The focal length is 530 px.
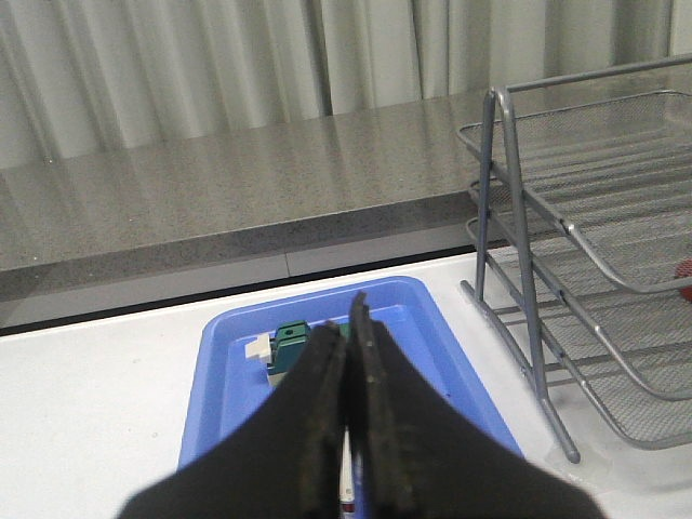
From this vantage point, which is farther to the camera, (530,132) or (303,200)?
(303,200)

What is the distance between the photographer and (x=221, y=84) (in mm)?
1216

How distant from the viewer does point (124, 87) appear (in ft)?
3.83

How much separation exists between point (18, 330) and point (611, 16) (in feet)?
4.58

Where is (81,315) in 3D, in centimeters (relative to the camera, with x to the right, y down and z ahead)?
(-36.6, 11.0, 73.7)

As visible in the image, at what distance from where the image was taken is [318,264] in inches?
29.00

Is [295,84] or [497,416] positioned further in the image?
[295,84]

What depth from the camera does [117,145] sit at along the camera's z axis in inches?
48.94

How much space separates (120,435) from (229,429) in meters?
0.11

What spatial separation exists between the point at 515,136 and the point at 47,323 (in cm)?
66.1

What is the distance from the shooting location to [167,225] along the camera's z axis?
0.75m

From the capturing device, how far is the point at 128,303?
733mm

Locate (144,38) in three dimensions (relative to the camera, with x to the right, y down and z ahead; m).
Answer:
(-0.438, -0.426, 1.156)

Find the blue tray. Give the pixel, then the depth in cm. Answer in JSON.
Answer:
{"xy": [233, 369], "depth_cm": 58.0}

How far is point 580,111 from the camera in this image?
2.068 ft

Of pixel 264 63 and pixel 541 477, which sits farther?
pixel 264 63

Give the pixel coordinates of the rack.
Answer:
(606, 248)

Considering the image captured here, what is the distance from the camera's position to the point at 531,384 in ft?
1.56

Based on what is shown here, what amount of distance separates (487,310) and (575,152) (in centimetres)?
20.0
